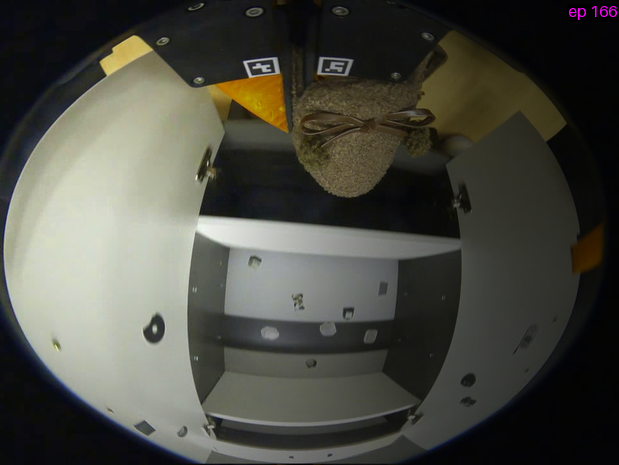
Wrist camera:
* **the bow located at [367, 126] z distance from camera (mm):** 98
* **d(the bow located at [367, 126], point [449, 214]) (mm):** 395
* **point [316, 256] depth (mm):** 601
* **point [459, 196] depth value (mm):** 343
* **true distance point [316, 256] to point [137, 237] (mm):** 498
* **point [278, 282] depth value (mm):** 570
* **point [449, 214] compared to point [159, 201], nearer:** point [159, 201]
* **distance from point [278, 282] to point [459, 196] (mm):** 522
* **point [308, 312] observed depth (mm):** 562
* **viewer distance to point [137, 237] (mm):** 142
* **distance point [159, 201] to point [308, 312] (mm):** 514
